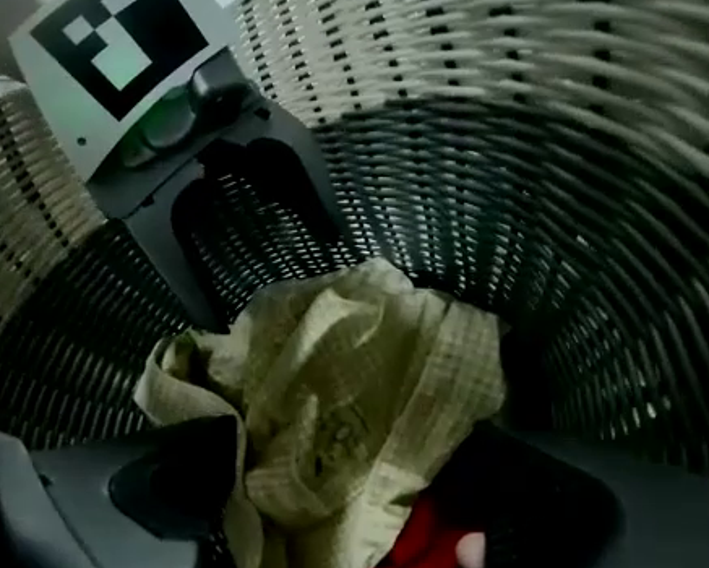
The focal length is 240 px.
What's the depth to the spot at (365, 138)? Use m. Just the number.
0.17
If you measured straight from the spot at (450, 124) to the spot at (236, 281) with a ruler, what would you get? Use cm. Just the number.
25
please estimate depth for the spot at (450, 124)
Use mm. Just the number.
119
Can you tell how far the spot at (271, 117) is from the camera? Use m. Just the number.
0.14
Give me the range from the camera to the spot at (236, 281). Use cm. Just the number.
26
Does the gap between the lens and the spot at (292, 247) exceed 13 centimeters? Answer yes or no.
yes
